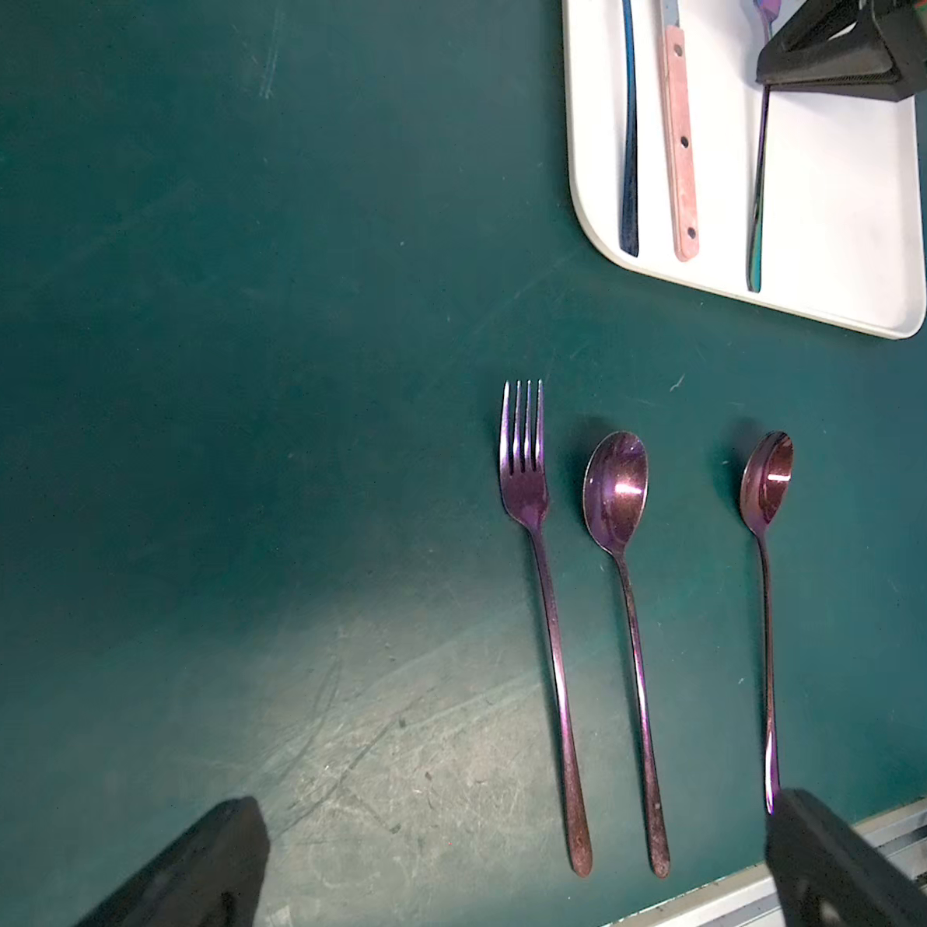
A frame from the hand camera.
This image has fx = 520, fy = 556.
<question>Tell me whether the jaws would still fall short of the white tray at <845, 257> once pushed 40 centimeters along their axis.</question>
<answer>nope</answer>
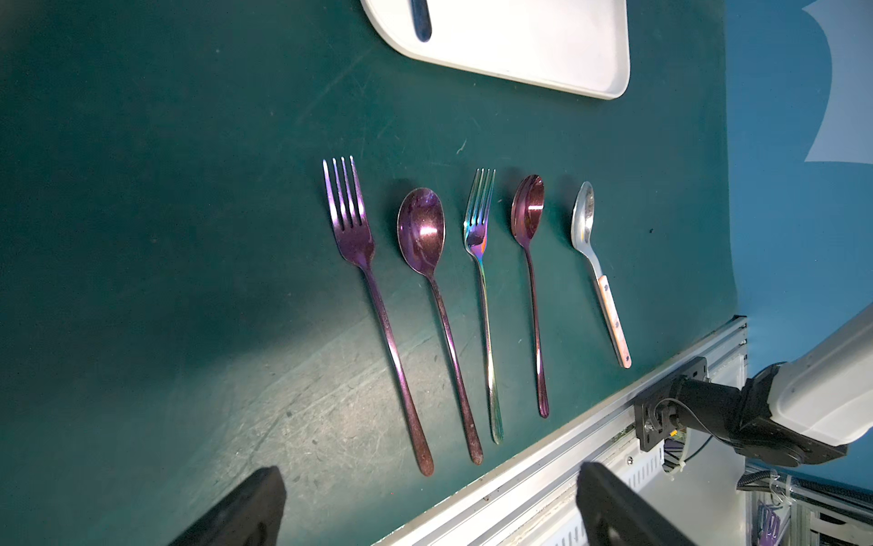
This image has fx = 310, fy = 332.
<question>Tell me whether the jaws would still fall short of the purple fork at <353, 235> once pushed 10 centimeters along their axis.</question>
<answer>yep</answer>
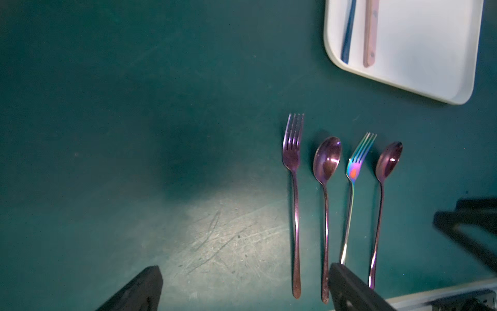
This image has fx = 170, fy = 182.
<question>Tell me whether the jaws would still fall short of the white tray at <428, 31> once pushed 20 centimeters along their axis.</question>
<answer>yep</answer>
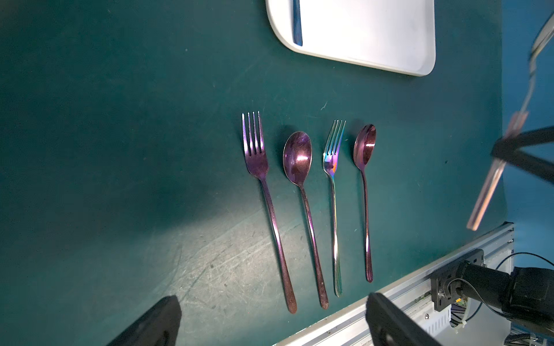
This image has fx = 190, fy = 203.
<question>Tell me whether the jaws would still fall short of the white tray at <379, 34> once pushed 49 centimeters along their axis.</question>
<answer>nope</answer>
